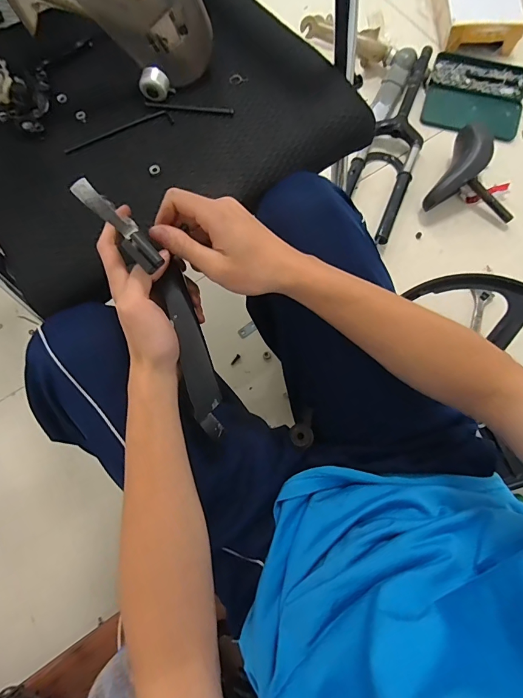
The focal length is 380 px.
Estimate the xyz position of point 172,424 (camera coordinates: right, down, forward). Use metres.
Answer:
(-0.076, 0.065, 0.326)

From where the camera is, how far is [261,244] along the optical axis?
323mm

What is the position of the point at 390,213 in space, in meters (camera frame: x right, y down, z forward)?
(0.305, -0.319, 0.901)

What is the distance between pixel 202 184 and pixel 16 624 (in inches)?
33.67

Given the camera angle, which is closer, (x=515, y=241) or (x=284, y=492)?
(x=284, y=492)

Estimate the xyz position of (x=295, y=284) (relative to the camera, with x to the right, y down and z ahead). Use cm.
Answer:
(3.0, -5.6, 33.0)

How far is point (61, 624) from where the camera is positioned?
2.411ft

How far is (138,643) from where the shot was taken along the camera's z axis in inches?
11.05

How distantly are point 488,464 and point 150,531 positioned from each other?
36.7 cm

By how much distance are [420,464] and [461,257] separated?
672 mm

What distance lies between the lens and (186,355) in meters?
0.337

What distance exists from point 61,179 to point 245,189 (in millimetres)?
213

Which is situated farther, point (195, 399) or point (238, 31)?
point (238, 31)

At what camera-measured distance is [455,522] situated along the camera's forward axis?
0.354 m

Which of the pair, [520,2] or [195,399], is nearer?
[195,399]

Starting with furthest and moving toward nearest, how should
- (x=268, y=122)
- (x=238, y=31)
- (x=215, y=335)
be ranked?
(x=215, y=335) > (x=238, y=31) > (x=268, y=122)

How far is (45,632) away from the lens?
0.721m

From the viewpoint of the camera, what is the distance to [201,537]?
1.064 ft

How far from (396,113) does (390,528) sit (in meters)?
1.033

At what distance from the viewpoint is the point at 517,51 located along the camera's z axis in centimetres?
107.9

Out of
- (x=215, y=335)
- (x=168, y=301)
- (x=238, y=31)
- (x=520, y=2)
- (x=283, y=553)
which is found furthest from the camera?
(x=520, y=2)

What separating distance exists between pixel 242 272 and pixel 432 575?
0.967 feet

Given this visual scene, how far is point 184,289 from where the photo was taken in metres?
0.348
